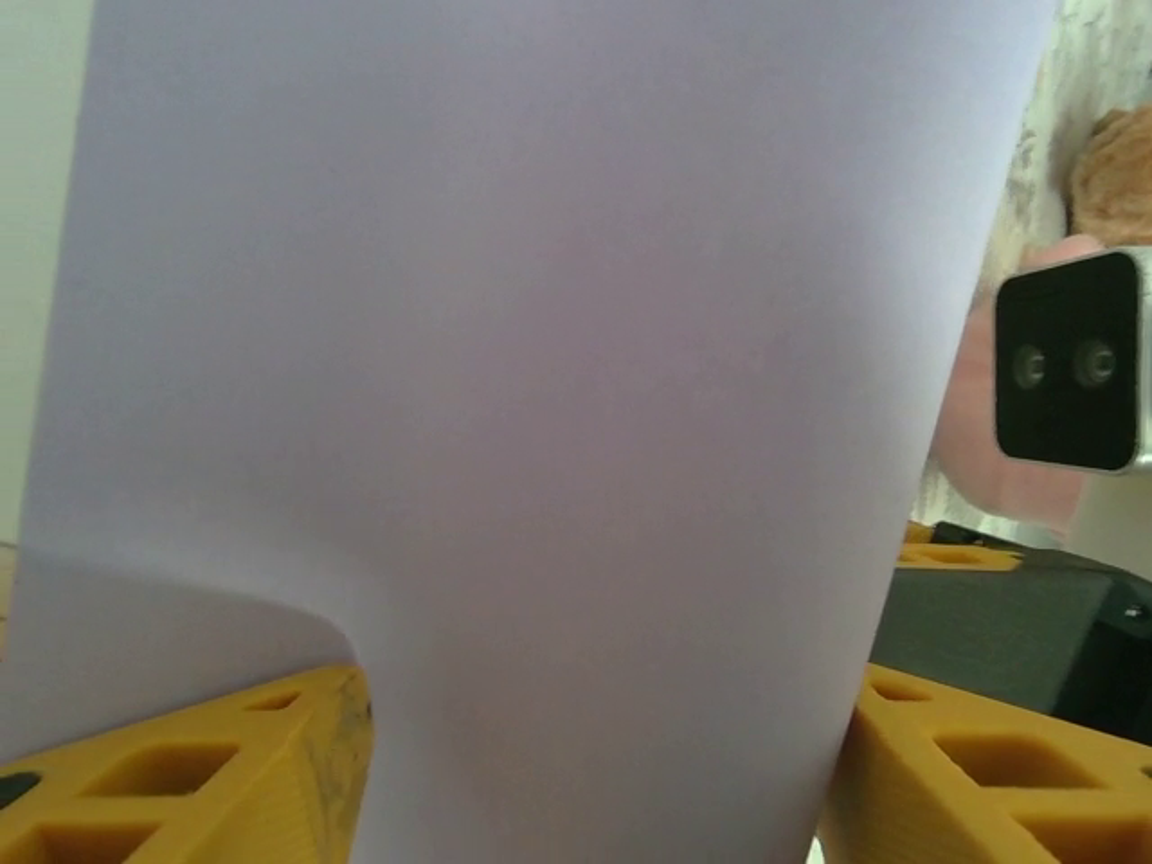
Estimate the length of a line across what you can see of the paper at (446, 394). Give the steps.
Physical span ≈ 8.4 cm
Edges: (50, 337), (919, 462)
Span in the image = √((919 − 50)² + (462 − 337)²) = 878 px
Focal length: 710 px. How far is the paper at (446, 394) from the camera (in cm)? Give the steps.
Depth = focal length × physical span ÷ span in the image = 710 × 8.4 ÷ 878 = 6.8 cm
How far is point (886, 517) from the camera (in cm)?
7.3
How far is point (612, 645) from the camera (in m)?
0.077
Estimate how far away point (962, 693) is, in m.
0.077
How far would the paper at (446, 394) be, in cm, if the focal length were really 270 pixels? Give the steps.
Depth = focal length × physical span ÷ span in the image = 270 × 8.4 ÷ 878 = 2.6 cm
